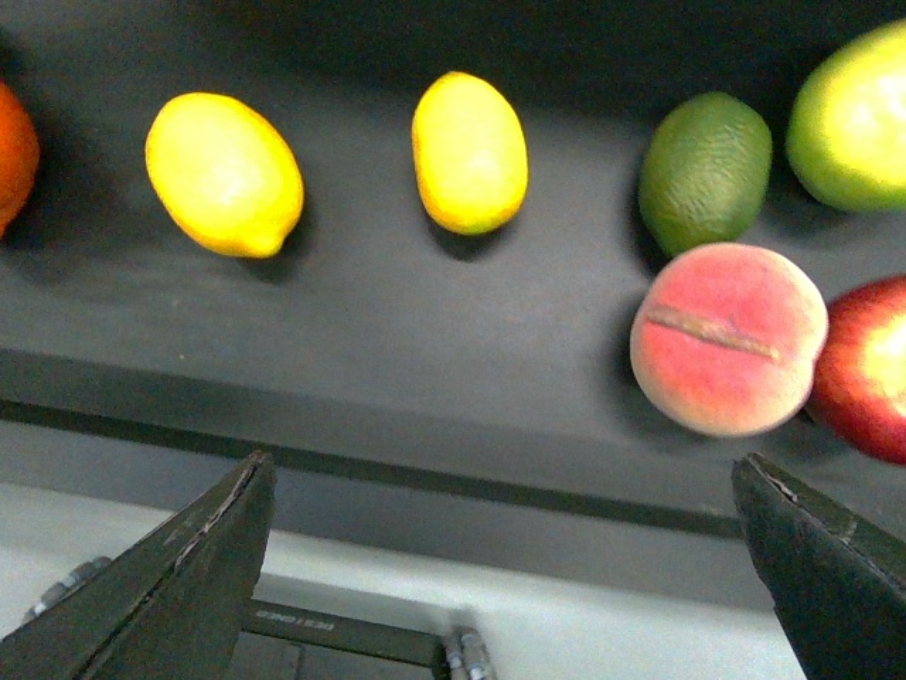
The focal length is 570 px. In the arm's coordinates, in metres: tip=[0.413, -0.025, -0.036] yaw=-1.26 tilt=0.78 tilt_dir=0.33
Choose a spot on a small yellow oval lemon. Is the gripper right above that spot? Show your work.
Small yellow oval lemon: at (224, 176)
Where the gripper would land: (473, 485)
Offset right in the image: about -0.113 m
Offset up in the image: about 0.132 m
Image right, in the arm's axes = (cos(yaw), sin(yaw)) = (cos(-1.26), sin(-1.26)) = (0.306, -0.952)
Image up, in the arm's axes = (-sin(yaw), cos(yaw)) = (0.952, 0.306)
Move = offset right * image right + offset up * image up = -0.113 * (0.306, -0.952) + 0.132 * (0.952, 0.306) = (0.091, 0.148) m
Target = tip + move = (0.413, -0.025) + (0.091, 0.148) = (0.504, 0.123) m
Length of the move = sqrt(0.091^2 + 0.148^2) = 0.174 m
Lined up (within 0.02 m)? 0.174 >= 0.02, so no
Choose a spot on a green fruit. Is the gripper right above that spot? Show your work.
Green fruit: at (705, 166)
Where the gripper would land: (473, 485)
Offset right in the image: about 0.102 m
Offset up in the image: about 0.137 m
Image right, in the arm's axes = (cos(yaw), sin(yaw)) = (cos(-1.26), sin(-1.26)) = (0.306, -0.952)
Image up, in the arm's axes = (-sin(yaw), cos(yaw)) = (0.952, 0.306)
Move = offset right * image right + offset up * image up = 0.102 * (0.306, -0.952) + 0.137 * (0.952, 0.306) = (0.162, -0.055) m
Target = tip + move = (0.413, -0.025) + (0.162, -0.055) = (0.575, -0.080) m
Length of the move = sqrt(0.162^2 + (-0.055)^2) = 0.171 m
Lined up (within 0.02 m)? 0.171 >= 0.02, so no
